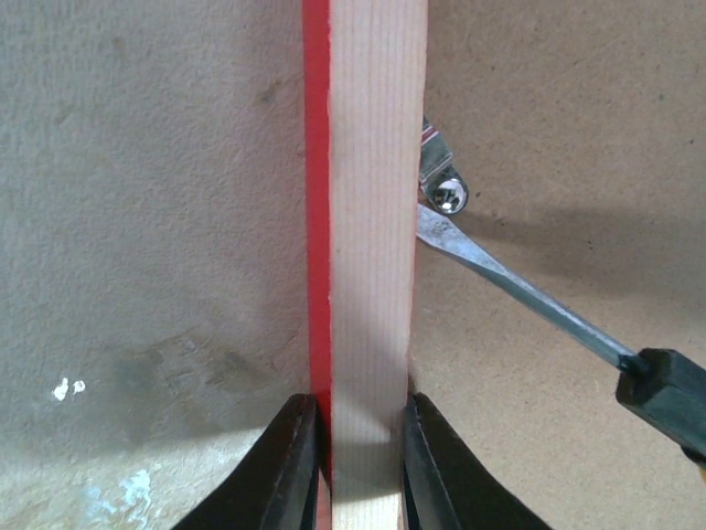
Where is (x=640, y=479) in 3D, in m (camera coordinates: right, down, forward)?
(0.089, 0.067, 0.133)

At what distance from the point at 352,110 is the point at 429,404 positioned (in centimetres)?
5.6

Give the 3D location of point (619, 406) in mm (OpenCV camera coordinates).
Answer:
(74, 39, 120)

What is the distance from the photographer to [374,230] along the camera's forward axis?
0.230ft

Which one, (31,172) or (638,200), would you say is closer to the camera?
(31,172)

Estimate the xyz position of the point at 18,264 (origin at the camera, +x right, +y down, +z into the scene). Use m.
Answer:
(-0.059, 0.000, 0.075)

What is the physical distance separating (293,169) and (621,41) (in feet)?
0.232

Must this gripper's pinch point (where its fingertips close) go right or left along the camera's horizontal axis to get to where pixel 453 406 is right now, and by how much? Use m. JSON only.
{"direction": "right", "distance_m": 0.023}

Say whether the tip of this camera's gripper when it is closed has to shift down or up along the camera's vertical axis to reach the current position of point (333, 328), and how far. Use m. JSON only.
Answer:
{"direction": "up", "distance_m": 0.023}

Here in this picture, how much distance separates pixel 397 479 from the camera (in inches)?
3.35

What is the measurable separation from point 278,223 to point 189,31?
0.120 feet

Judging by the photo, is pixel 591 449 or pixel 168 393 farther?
pixel 591 449

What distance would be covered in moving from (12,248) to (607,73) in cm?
11.8

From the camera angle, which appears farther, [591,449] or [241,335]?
[591,449]

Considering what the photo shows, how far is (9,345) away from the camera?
78 mm

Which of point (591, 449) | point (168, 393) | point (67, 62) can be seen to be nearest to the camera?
point (67, 62)

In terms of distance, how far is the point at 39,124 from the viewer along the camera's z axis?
0.070 m

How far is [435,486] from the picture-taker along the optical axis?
61 mm

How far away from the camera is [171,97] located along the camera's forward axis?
0.244ft

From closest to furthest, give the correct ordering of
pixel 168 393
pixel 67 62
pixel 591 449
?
pixel 67 62 < pixel 168 393 < pixel 591 449

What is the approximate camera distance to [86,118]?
7.2cm

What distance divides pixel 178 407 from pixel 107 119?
5.9 cm

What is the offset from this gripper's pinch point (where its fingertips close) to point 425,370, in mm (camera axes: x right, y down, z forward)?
(15, -10, 5)

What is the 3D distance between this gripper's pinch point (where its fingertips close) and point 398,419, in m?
0.016

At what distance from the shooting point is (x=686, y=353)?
0.119 m

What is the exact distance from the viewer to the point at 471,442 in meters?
0.110

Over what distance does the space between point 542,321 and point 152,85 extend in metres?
0.096
